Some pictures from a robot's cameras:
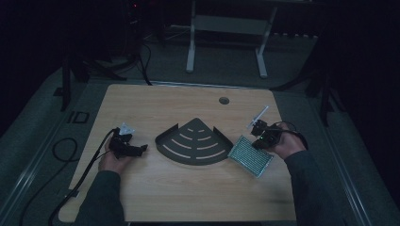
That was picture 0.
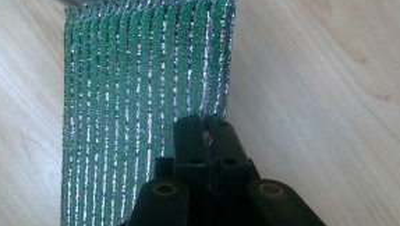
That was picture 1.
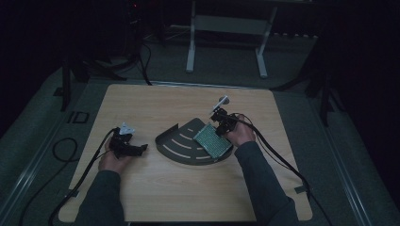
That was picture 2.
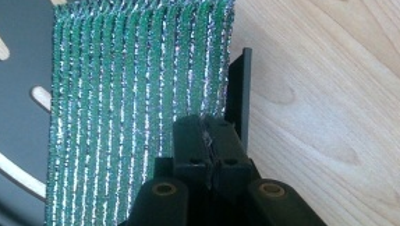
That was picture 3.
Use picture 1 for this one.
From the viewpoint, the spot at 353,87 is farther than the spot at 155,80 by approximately 11.0 cm.
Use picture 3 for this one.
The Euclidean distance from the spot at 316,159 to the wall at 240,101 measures 8.6 cm.
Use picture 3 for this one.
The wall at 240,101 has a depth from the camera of 11.2 cm.
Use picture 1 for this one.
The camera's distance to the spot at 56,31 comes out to 19.2 cm.
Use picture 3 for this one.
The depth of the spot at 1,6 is 15.1 cm.
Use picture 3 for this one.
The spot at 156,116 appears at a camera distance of 12.1 cm.
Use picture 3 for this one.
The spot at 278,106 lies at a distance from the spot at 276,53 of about 2.9 cm.
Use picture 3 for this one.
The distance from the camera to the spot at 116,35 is 12.6 cm.
